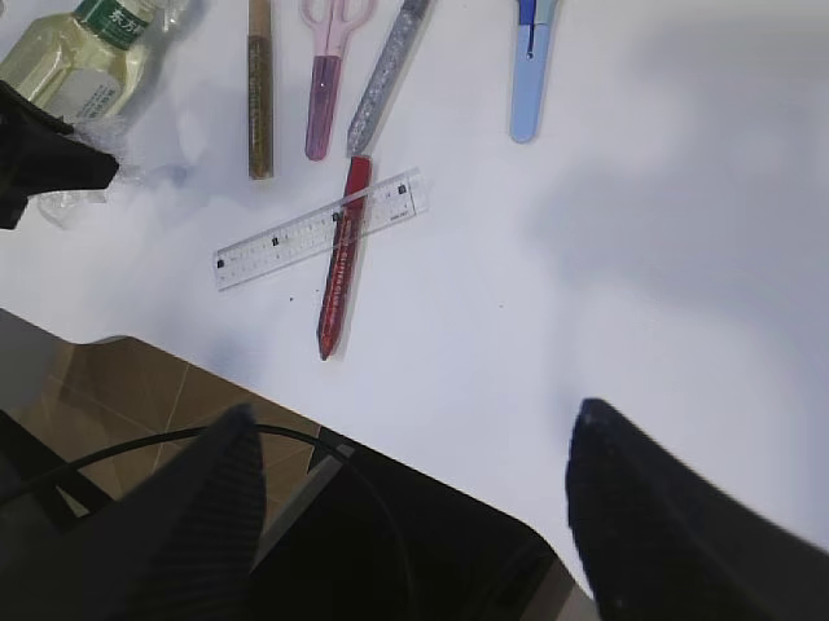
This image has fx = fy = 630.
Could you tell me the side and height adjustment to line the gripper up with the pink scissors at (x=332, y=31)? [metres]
Shift it 0.046 metres left and 0.052 metres up.
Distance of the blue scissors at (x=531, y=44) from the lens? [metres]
0.372 metres.
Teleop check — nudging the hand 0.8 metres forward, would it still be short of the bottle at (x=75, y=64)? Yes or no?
No.
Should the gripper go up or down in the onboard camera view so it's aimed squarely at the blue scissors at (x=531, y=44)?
That's a move up.
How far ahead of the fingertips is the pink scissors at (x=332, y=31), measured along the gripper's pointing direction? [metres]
0.363 metres along the approach axis.
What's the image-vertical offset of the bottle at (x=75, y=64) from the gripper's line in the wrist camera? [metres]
Should be 0.029 metres up.
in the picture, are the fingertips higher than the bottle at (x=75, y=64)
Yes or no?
No.
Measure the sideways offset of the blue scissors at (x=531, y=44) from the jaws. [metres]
0.076 metres right or so.
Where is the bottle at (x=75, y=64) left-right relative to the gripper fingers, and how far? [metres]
Best guess: 0.228 metres left.
